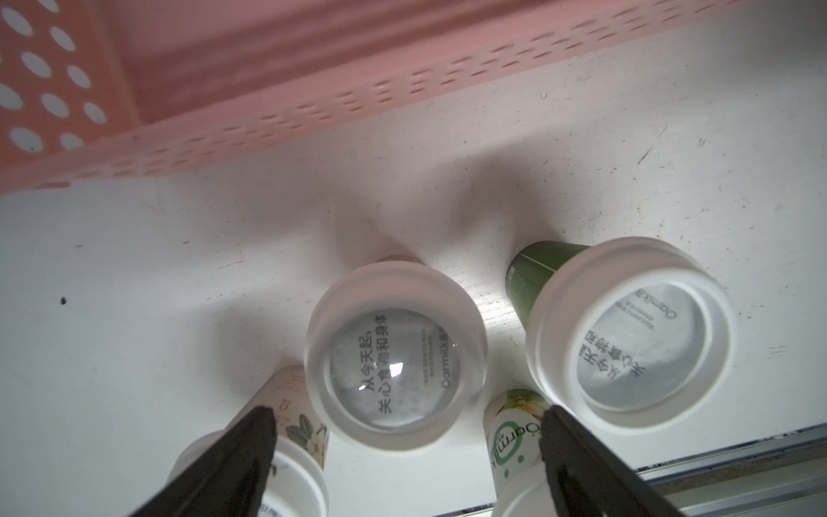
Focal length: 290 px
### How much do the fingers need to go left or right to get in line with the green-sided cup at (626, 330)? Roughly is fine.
right 8 centimetres

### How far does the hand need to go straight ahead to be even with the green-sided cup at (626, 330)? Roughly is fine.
2 centimetres

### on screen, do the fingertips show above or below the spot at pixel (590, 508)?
above

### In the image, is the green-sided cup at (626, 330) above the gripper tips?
yes

